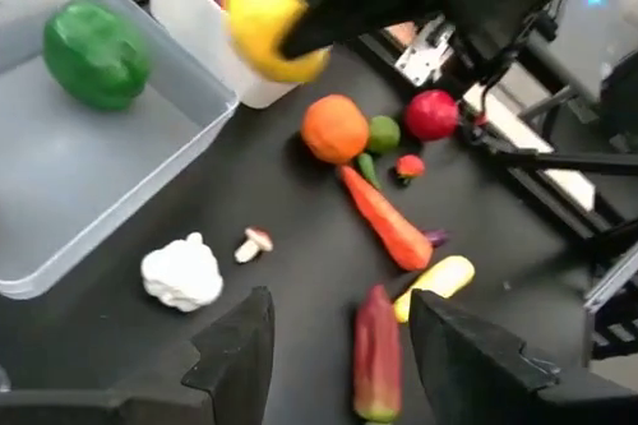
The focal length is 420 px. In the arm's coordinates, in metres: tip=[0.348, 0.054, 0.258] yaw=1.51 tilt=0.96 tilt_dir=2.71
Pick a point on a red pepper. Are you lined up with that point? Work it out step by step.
Red pepper: pixel (377, 349)
Where the gripper would land if lowered straight down: (165, 412)
Gap right in the picture ≈ 0.175 m
Gap up in the picture ≈ 0.060 m
Picture right, in the arm's axes = (cos(yaw), sin(yaw)) = (cos(1.51), sin(1.51)) = (0.061, 0.998)
Picture up, in the arm's axes = (-sin(yaw), cos(yaw)) = (-0.998, 0.061)
Move = gap right × picture right + gap up × picture up = 0.175 × (0.061, 0.998) + 0.060 × (-0.998, 0.061) = (-0.049, 0.178) m
New position = tip + move = (0.348, 0.054) + (-0.049, 0.178) = (0.299, 0.232) m
Distance to move = √((-0.049)² + 0.178²) = 0.185 m
Lined up (within 0.02 m)? 0.185 ≥ 0.02, so no
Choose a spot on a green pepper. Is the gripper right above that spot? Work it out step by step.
Green pepper: pixel (96, 56)
Where the gripper would land if lowered straight down: (165, 412)
Gap right in the picture ≈ -0.111 m
Gap up in the picture ≈ 0.261 m
Picture right, in the arm's axes = (cos(yaw), sin(yaw)) = (cos(1.51), sin(1.51)) = (0.061, 0.998)
Picture up, in the arm's axes = (-sin(yaw), cos(yaw)) = (-0.998, 0.061)
Move = gap right × picture right + gap up × picture up = -0.111 × (0.061, 0.998) + 0.261 × (-0.998, 0.061) = (-0.267, -0.095) m
New position = tip + move = (0.348, 0.054) + (-0.267, -0.095) = (0.081, -0.041) m
Distance to move = √((-0.267)² + (-0.095)²) = 0.283 m
Lined up (within 0.02 m)? 0.283 ≥ 0.02, so no
